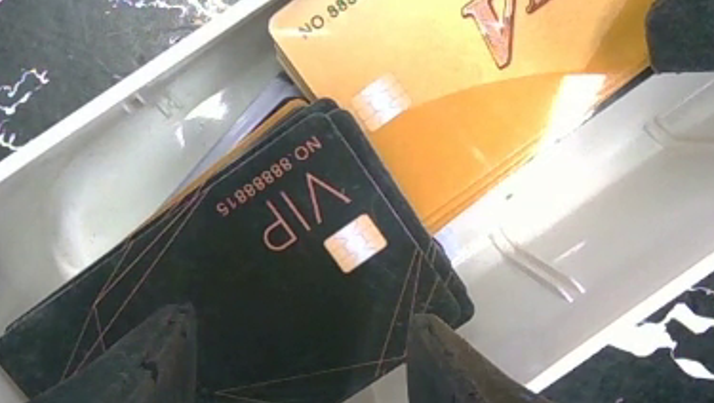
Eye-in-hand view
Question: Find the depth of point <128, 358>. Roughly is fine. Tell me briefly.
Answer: Somewhere near 4 inches.

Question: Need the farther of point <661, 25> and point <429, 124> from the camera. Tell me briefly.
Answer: Point <429, 124>.

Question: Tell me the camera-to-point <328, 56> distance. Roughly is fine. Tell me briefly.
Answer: 7 inches, roughly.

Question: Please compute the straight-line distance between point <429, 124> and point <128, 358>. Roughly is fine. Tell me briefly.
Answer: About 3 inches apart.

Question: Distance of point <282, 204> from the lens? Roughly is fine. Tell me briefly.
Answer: That's 7 inches.

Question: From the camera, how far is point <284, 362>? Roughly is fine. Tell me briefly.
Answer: Its depth is about 7 inches.

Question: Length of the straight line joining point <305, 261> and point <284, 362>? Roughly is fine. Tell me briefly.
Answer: Around 1 inch, point to point.

